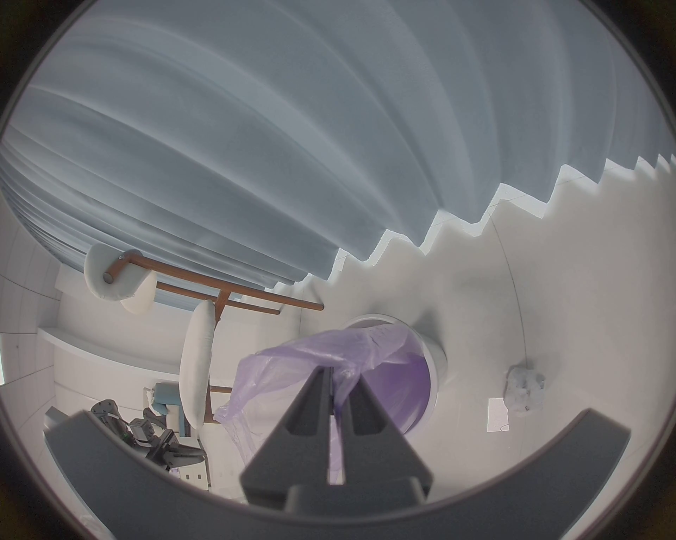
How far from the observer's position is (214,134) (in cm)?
25.0

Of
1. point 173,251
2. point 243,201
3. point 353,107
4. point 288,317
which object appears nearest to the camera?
point 353,107

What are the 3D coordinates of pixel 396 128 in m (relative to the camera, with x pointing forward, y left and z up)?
(0.278, -0.110, 0.267)

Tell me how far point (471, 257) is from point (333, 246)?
0.478 metres

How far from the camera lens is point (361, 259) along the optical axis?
2.017 feet

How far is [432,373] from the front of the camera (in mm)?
216

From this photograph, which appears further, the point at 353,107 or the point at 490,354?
the point at 490,354

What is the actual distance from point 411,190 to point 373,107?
0.194 meters

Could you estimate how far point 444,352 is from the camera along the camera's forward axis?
0.392 meters

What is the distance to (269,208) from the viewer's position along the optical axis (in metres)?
0.504

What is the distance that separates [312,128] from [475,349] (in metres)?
0.547

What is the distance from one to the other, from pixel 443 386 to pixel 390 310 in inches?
10.10

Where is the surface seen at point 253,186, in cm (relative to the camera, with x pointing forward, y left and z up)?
(33.8, 17.3, 17.5)

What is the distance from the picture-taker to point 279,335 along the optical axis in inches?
33.96

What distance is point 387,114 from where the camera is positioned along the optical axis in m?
0.256

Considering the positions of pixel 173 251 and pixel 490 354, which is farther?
pixel 173 251

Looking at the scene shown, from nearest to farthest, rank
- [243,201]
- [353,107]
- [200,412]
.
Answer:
[353,107] → [200,412] → [243,201]

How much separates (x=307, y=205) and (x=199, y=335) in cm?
44.7

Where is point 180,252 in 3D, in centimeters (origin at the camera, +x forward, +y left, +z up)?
(62.3, 66.2, 7.9)

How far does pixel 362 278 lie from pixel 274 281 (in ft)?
1.688

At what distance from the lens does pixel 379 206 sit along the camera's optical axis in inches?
15.01

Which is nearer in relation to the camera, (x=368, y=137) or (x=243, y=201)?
(x=368, y=137)

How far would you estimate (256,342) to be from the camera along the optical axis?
979mm
